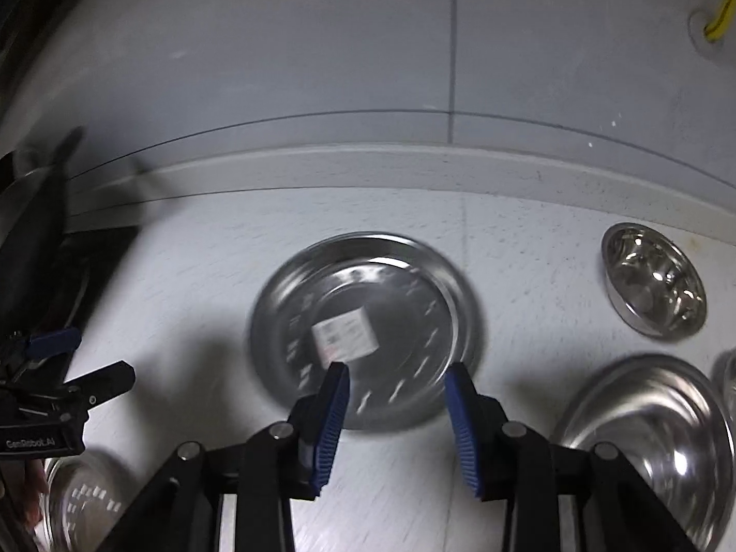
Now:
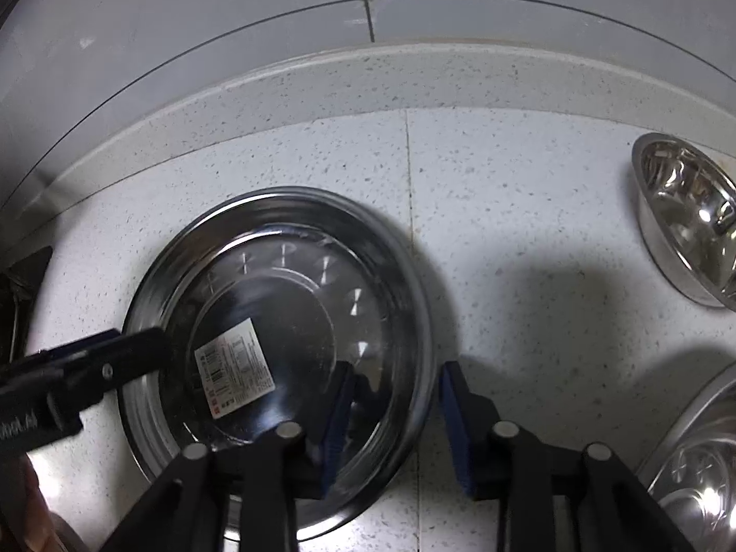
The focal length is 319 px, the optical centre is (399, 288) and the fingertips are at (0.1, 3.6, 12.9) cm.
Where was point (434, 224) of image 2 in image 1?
[477, 270]
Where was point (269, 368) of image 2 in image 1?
[376, 338]
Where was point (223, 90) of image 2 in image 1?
[338, 151]
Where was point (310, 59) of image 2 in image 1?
[405, 146]
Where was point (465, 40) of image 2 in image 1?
[512, 150]
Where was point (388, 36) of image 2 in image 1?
[460, 141]
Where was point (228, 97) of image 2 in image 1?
[342, 157]
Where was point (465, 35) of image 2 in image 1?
[512, 147]
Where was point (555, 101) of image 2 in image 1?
[564, 197]
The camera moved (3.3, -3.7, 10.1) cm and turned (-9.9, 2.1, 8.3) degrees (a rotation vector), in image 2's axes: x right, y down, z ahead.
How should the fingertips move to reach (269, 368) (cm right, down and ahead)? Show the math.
Same point in image 1: (376, 338)
Lens distortion: too large to triangulate
Depth ≈ 13.2 cm
Right of the camera ≈ -5.8 cm
Down from the camera ≈ 3.6 cm
Offset = (right, down, depth) - fingertips = (-5.8, 3.6, 13.2) - (0.1, 3.6, 12.9) = (-5.9, 0.0, 0.3) cm
Is that point where the fingertips would close? no
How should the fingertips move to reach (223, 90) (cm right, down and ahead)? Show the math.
Same point in image 1: (338, 151)
Lens distortion: too large to triangulate
Depth ≈ 17.6 cm
Right of the camera ≈ -13.0 cm
Down from the camera ≈ -14.7 cm
Offset = (right, down, depth) - fingertips = (-13.0, -14.7, 17.6) - (0.1, 3.6, 12.9) = (-13.1, -18.3, 4.7) cm
Is that point where the fingertips would close? no
